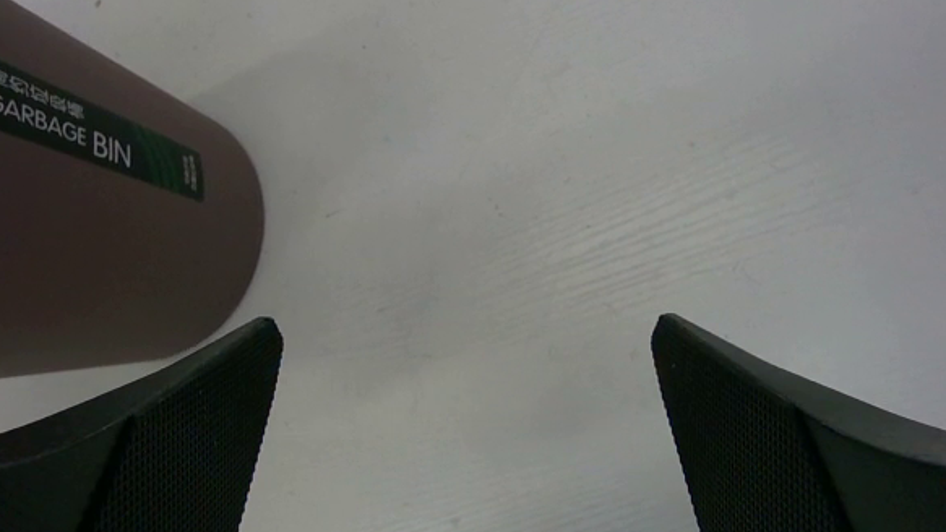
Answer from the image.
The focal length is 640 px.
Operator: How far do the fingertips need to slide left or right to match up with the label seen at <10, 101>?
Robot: Should be 6.3 inches to the left.
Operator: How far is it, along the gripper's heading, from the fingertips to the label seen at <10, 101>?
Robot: 3.8 inches from the fingertips.
